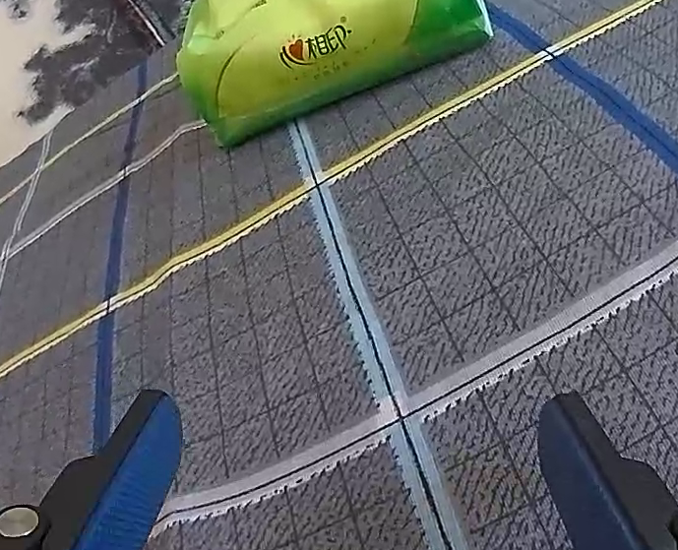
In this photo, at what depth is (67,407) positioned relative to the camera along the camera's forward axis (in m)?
0.218

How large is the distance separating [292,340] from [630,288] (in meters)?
0.099

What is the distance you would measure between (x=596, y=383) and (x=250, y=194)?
16.4 cm

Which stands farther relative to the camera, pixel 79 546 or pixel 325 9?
pixel 325 9

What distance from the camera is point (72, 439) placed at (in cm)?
20.5

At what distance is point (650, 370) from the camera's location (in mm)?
124

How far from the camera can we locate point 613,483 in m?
0.079

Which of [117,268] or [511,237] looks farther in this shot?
[117,268]

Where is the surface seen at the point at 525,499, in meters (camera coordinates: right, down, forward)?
(0.040, 0.049, 0.121)

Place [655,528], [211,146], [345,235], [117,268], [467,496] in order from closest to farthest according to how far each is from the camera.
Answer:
[655,528] → [467,496] → [345,235] → [117,268] → [211,146]

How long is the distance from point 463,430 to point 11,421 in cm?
19.8

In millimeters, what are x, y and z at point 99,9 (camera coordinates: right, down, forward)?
(-250, -271, 549)

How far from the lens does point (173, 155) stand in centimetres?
31.1

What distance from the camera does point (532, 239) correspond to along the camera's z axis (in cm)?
16.5

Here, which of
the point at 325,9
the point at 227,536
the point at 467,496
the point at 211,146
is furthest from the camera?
the point at 211,146

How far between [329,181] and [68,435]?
0.459 feet

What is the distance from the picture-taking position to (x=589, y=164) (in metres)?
0.171

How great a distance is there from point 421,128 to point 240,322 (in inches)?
3.84

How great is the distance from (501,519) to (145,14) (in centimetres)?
59.8

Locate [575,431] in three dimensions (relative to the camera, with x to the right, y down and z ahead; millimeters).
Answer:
(39, 27, 93)

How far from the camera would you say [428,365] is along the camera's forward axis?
156 millimetres

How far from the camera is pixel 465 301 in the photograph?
16.3 cm

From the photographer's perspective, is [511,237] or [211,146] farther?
[211,146]
